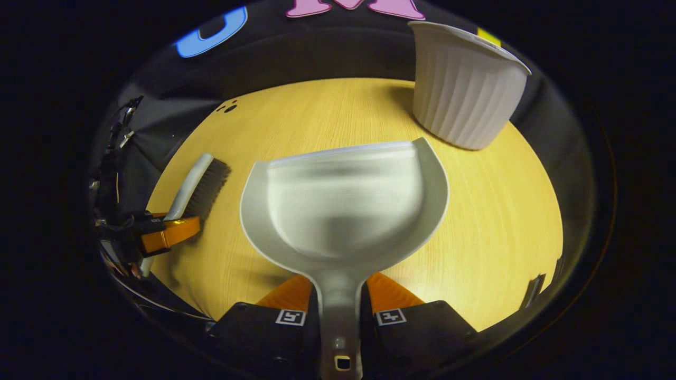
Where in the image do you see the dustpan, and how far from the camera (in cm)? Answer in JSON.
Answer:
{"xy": [343, 206], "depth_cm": 16.3}

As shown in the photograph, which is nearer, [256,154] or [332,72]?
[256,154]

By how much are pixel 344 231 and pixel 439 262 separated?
0.11m

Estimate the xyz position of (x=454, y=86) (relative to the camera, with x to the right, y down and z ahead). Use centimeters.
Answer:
(16.2, -17.1, 14.4)

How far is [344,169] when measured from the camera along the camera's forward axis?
0.18 metres

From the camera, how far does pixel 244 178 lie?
23.5 cm

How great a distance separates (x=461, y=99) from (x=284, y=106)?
37.5 centimetres

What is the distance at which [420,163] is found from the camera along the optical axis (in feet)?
0.52

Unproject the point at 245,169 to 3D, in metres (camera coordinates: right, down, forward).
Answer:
(-0.153, -0.047, 0.245)

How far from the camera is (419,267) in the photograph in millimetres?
147

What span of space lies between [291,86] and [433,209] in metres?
0.58

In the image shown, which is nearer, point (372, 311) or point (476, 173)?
point (372, 311)

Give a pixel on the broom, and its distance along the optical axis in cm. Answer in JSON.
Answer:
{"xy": [198, 187], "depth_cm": 19.7}

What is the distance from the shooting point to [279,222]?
6.58 inches

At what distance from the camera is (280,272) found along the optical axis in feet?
0.52

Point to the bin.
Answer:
[465,89]

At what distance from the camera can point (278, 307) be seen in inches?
2.81

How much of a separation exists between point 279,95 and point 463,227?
0.55 m

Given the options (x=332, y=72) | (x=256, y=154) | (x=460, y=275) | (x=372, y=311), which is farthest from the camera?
(x=332, y=72)

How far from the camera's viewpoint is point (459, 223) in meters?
0.16
